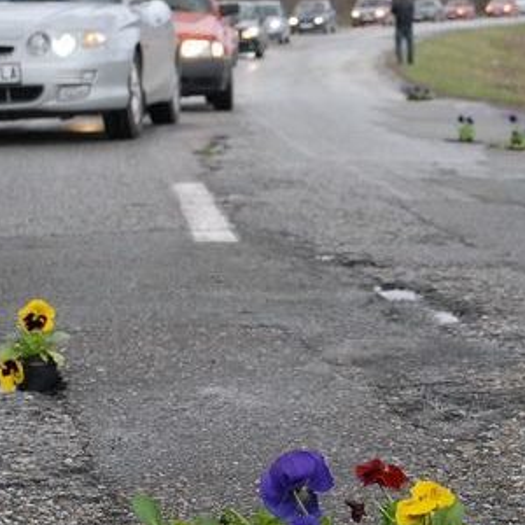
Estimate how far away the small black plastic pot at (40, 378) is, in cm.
418.8
